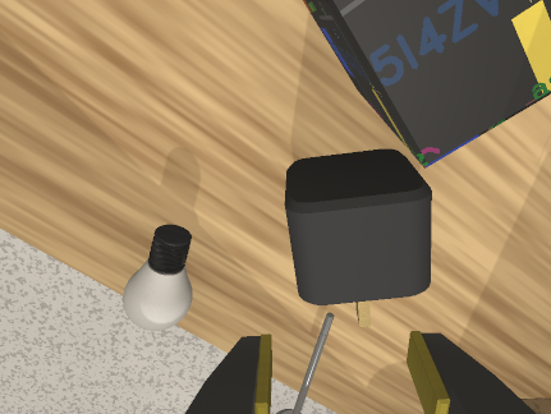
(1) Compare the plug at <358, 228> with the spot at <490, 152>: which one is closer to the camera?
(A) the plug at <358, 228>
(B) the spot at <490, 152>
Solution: A
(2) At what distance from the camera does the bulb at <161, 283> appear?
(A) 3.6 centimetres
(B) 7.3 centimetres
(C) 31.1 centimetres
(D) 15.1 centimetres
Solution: D
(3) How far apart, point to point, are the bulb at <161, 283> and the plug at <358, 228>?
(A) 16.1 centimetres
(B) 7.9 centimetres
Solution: B
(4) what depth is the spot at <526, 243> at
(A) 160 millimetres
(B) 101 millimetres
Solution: A
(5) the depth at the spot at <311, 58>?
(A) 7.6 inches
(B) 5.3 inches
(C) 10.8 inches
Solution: B
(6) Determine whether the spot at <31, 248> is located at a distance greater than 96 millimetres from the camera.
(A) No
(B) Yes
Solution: B
